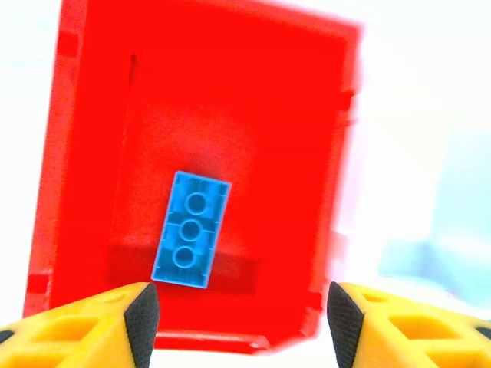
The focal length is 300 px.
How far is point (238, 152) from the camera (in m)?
0.20
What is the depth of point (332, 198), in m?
0.13
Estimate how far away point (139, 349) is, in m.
0.08
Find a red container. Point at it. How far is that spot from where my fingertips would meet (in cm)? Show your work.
Where the fingertips would meet: at (243, 298), depth ~ 9.3 cm
Red container: at (93, 153), depth ~ 13.7 cm
Forward = object depth - fingertip depth = 13.7 - 9.3 = 4.4 cm
Right of the fingertips ~ -6.8 cm
Down from the fingertips ~ -4.9 cm
Distance = sqrt(forward**2 + right**2 + down**2) = sqrt(4.4**2 + (-6.8)**2 + (-4.9)**2) = 9.5 cm
